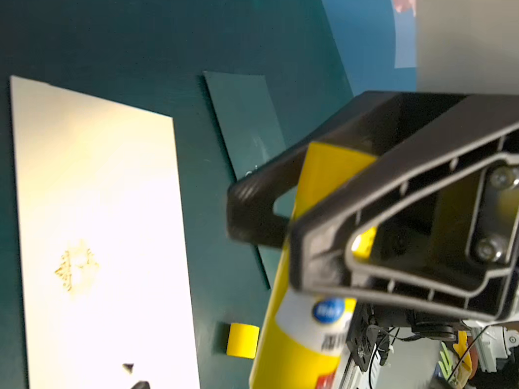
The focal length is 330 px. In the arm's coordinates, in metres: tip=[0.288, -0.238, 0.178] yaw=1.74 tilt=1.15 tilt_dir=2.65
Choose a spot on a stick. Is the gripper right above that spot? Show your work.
Stick: at (293, 366)
Where the gripper would land: (283, 377)
Gap right in the image ≈ 0.001 m
Gap up in the image ≈ 0.003 m
Image right, in the arm's axes = (cos(yaw), sin(yaw)) = (cos(1.74), sin(1.74)) = (-0.168, 0.986)
Image up, in the arm's axes = (-sin(yaw), cos(yaw)) = (-0.986, -0.168)
Move = gap right × image right + gap up × image up = 0.001 × (-0.168, 0.986) + 0.003 × (-0.986, -0.168) = (-0.003, 0.000) m
Target = tip + move = (0.288, -0.238) + (-0.003, 0.000) = (0.285, -0.238) m
Distance to move = √((-0.003)² + 0.000²) = 0.003 m
Lined up (within 0.02 m)? 0.003 < 0.02, so yes
